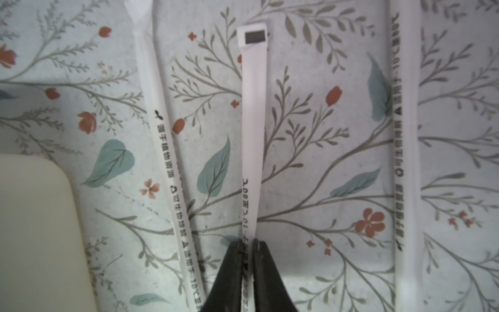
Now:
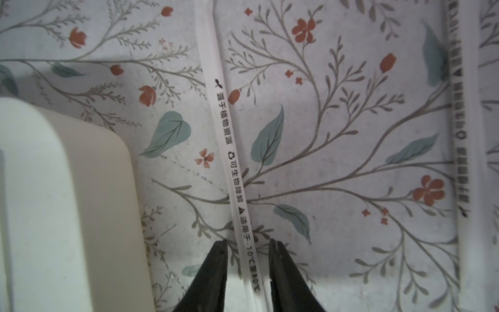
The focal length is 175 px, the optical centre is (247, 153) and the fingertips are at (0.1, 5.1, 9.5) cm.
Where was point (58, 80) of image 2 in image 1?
out of view
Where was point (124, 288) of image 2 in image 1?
out of view
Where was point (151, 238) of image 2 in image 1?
[97, 268]
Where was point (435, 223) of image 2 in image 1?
[375, 253]
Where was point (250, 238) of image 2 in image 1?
[194, 271]
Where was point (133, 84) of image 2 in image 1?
[71, 110]
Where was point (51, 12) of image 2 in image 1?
out of view
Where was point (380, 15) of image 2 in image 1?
[327, 47]
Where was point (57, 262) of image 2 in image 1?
out of view
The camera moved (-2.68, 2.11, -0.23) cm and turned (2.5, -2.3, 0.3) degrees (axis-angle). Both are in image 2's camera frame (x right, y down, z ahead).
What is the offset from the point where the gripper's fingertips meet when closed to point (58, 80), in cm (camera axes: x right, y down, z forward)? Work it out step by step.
In image 1: out of view, so can't triangulate
Depth ≈ 11.0 cm
Right of the camera ≈ -12.0 cm
Down from the camera ≈ -4.3 cm
Offset = (right, down, depth) − fingertips = (-12.0, -4.3, 11.0) − (0.1, 5.1, 9.5) = (-12.1, -9.4, 1.5) cm
Between the fingers? no
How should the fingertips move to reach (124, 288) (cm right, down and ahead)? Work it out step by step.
In image 1: out of view, so can't triangulate
Depth ≈ 8.3 cm
Right of the camera ≈ -5.9 cm
Down from the camera ≈ 6.1 cm
Offset = (right, down, depth) − fingertips = (-5.9, 6.1, 8.3) − (0.1, 5.1, 9.5) = (-6.0, 1.0, -1.2) cm
Between the fingers? no
